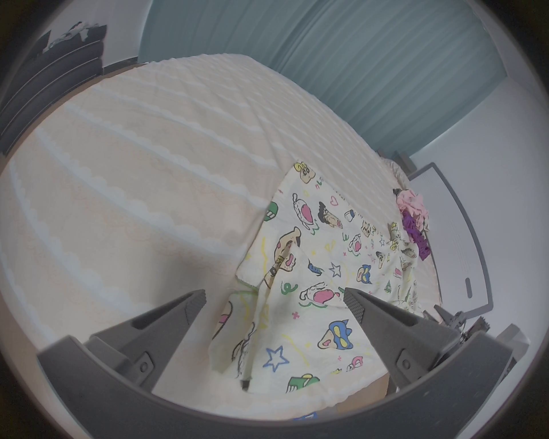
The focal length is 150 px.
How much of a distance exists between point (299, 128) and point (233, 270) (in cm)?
40.8

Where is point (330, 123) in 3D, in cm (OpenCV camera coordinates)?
(28.7, -48.2, 64.1)

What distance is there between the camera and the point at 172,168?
14.7cm

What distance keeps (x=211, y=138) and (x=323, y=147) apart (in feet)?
1.10

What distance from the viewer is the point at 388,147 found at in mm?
1390

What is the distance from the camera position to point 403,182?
98.9 centimetres

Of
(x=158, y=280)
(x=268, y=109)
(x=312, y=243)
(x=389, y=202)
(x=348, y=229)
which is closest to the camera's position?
(x=158, y=280)

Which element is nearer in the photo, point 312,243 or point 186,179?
point 186,179

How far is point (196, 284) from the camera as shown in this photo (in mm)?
114

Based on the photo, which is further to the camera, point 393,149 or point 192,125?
point 393,149

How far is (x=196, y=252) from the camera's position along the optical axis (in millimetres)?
125

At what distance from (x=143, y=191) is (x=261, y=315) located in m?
0.16

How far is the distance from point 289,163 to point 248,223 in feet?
0.52

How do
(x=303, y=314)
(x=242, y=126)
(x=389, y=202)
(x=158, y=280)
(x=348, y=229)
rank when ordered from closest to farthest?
1. (x=158, y=280)
2. (x=303, y=314)
3. (x=242, y=126)
4. (x=348, y=229)
5. (x=389, y=202)

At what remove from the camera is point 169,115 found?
0.571ft

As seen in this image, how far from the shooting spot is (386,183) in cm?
74.4

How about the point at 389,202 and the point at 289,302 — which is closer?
the point at 289,302

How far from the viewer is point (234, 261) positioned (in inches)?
5.51

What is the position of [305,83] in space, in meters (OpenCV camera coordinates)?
(0.274, -1.190, 1.000)

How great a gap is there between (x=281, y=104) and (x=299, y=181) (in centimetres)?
36.1

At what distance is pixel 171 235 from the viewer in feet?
0.39

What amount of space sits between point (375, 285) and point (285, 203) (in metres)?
0.24

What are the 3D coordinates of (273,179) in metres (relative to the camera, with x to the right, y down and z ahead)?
(-0.001, -0.061, 0.221)
